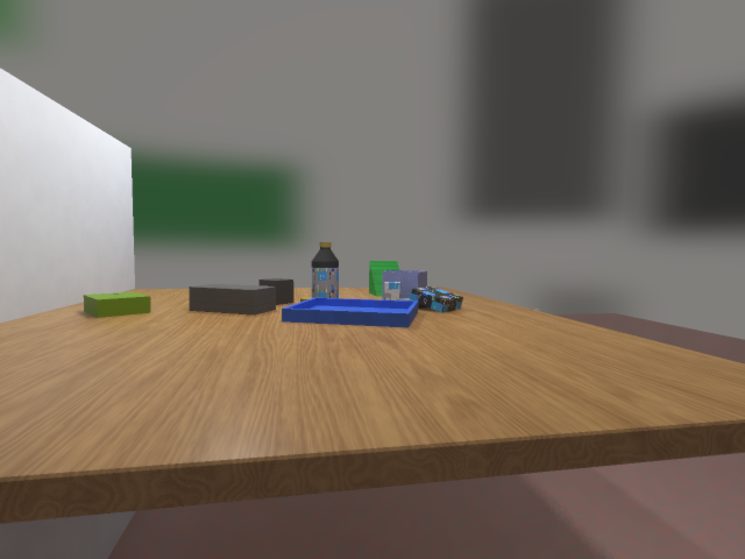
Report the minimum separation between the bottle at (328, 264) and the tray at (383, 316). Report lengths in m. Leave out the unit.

0.05

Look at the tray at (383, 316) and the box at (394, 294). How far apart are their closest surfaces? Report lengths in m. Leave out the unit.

0.12

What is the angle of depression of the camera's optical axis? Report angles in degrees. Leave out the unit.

4

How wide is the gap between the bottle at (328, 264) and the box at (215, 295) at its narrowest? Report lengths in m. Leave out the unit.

0.12

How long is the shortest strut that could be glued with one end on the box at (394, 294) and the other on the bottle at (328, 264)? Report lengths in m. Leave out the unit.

0.12

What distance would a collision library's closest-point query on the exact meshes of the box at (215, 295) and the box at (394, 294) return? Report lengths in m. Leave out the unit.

0.28

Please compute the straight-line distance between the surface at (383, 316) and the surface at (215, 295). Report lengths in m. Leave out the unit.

0.40

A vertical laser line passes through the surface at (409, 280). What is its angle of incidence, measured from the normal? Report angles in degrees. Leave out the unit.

90

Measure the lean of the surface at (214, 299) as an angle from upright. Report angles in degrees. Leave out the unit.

0

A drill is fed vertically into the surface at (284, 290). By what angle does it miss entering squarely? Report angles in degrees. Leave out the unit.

90

